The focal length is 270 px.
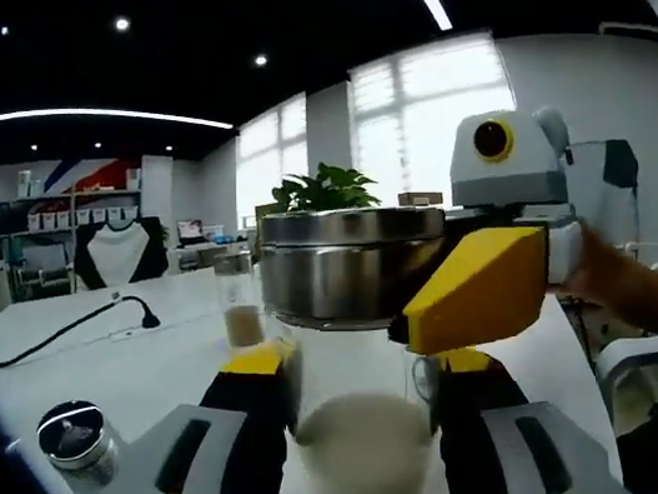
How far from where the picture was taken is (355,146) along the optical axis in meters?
2.65

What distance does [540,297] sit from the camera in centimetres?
5.1

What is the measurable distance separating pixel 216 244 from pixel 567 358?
10.604ft

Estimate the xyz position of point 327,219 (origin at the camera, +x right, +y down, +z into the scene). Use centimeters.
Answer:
(0.0, -0.7, 6.3)

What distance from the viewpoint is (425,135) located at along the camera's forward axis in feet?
7.17

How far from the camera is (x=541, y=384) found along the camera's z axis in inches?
5.68

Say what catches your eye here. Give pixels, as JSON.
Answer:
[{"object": "clear glass seasoning bottle", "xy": [362, 449]}, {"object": "white table", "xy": [144, 362]}]

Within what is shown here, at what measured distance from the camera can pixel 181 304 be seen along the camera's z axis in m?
0.52

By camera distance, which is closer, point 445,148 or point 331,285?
point 331,285

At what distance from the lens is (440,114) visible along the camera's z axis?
2.06m

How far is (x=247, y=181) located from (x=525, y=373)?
13.865ft

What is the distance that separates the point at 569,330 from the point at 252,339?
0.40 meters

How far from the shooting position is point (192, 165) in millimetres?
4805

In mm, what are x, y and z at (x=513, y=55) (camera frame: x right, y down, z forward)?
(1608, -1738, 1444)

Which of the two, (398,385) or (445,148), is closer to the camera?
(398,385)

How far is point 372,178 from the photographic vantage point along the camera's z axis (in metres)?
2.59

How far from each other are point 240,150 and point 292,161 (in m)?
1.38

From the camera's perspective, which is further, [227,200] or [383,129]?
[227,200]
